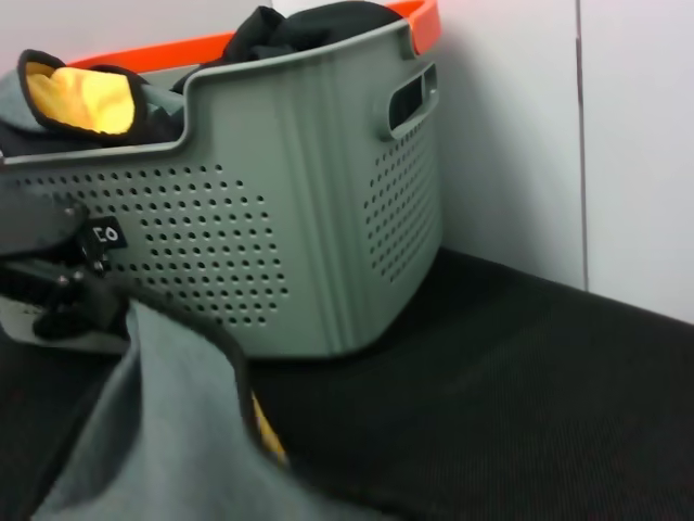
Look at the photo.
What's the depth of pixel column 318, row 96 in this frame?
Roughly 0.349 m
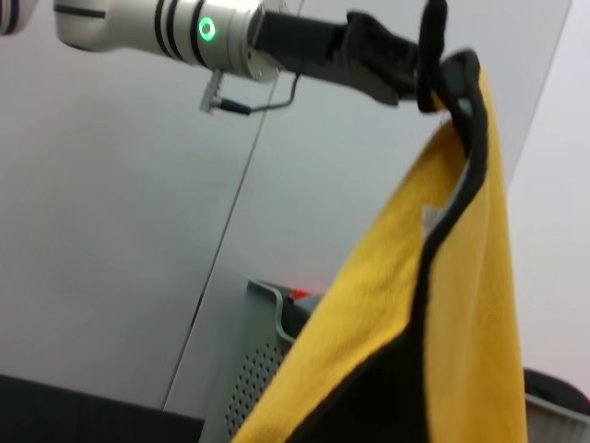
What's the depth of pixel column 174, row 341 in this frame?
Roughly 0.696 m
